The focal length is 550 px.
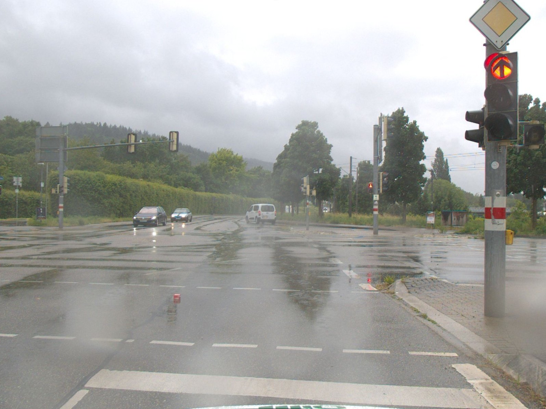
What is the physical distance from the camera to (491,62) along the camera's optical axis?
7.50m

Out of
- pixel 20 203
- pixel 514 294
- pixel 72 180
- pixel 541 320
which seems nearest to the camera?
pixel 541 320

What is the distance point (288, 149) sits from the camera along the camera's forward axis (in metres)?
64.5

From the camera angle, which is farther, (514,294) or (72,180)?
(72,180)

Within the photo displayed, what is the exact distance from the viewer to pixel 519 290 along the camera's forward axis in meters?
10.1

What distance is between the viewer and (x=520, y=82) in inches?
283

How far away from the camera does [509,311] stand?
25.9 ft

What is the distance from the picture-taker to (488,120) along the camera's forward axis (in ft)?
24.2

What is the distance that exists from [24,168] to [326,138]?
158ft

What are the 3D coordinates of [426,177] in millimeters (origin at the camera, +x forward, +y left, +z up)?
(46571, -12974, 2166)

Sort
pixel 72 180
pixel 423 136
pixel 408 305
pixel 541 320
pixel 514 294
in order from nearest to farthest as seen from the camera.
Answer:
pixel 541 320, pixel 408 305, pixel 514 294, pixel 423 136, pixel 72 180

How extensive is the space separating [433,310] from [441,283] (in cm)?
251

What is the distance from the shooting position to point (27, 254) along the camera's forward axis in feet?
54.5

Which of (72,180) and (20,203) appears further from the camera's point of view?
(20,203)

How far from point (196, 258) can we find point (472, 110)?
31.7 feet

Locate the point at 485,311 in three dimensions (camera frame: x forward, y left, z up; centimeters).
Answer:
(783, -301, -145)

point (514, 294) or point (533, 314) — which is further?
point (514, 294)

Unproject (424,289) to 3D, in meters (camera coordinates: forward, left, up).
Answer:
(9.69, -2.66, -1.43)

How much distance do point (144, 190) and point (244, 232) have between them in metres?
32.0

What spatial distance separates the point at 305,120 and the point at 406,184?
1346 centimetres

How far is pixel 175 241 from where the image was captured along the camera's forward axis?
23.1m

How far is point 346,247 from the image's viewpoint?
19796mm

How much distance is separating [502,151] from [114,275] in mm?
35452
